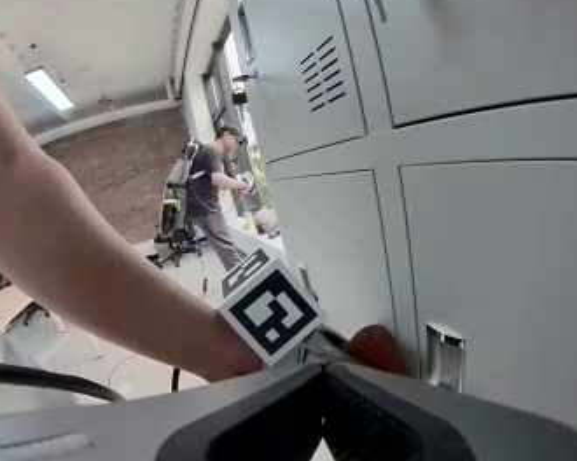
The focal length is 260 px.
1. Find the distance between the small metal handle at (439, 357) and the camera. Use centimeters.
21.1 centimeters
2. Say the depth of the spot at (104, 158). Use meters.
4.067 meters
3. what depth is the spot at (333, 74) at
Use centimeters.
22.6 centimeters
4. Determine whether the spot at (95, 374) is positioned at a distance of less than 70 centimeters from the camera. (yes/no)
No
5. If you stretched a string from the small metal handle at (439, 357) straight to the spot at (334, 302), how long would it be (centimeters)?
18.9 centimeters
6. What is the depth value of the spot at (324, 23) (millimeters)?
211 millimeters
